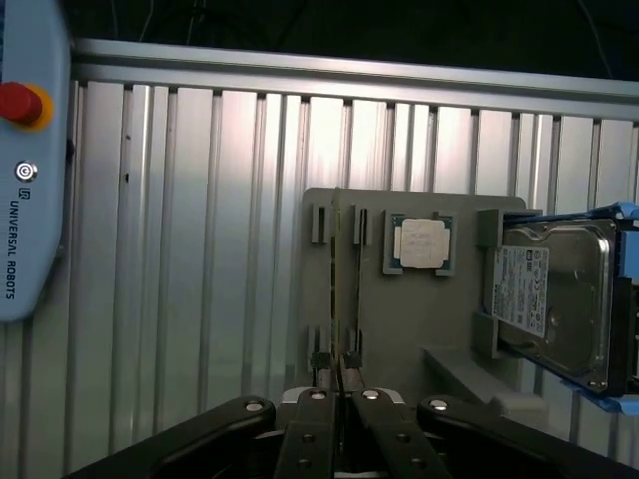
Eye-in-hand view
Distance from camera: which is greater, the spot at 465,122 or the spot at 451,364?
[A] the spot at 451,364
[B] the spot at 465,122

[B] the spot at 465,122

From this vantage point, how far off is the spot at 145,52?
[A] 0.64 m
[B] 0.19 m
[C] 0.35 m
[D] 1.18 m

[C] 0.35 m

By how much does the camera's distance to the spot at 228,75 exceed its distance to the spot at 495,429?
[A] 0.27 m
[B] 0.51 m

[A] 0.27 m

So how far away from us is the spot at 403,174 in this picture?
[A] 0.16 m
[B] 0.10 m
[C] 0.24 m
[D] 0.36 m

[D] 0.36 m

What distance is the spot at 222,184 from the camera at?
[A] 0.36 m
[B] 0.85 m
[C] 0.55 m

[A] 0.36 m

